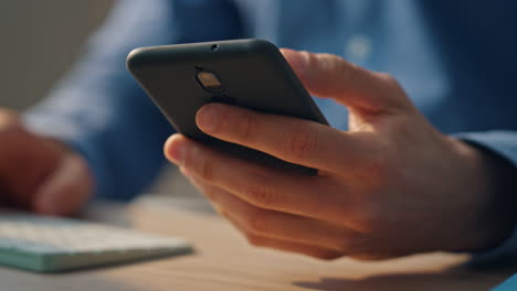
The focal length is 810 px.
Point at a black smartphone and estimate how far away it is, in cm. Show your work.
Pixel: (225, 86)
Edges: (126, 62), (325, 119)
Span in pixels = sqrt((325 - 126)^2 + (119 - 62)^2) = 207 px
Real span ≈ 10.2 cm
Distance = focal length * real span / span in pixels = 810 * 10.2 / 207 = 39.9 cm
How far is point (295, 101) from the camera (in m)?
0.396
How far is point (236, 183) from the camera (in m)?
0.437
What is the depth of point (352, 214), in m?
0.435
